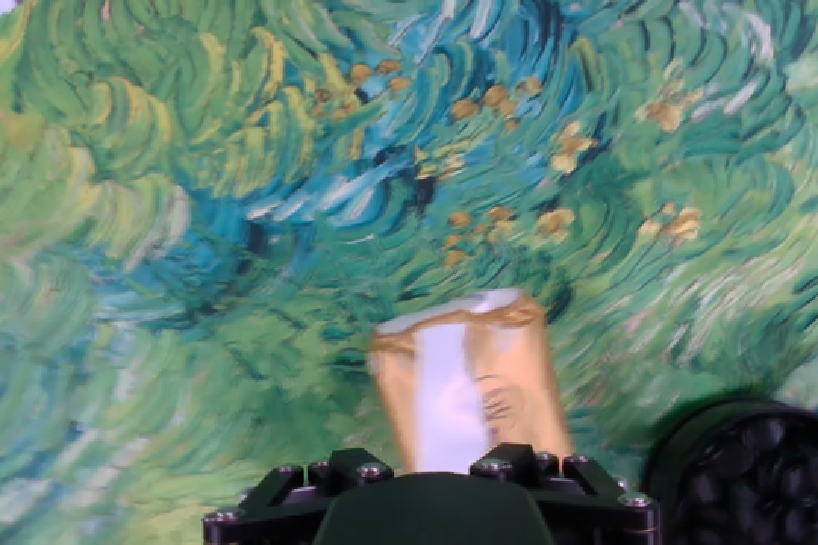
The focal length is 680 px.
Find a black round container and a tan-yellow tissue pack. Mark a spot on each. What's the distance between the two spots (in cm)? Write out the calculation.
Black round container: pixel (765, 479), depth: about 37.6 cm
Tan-yellow tissue pack: pixel (462, 371), depth: about 34.5 cm
Gap across the image: about 17.8 cm
Depth gap = 37.6 - 34.5 = 3.1 cm
Distance = sqrt(gap across the image^2 + depth gap^2) = sqrt(17.8^2 + 3.1^2) = 18.1 cm
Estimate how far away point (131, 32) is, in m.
0.405
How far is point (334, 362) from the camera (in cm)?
41.0
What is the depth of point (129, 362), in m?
0.405
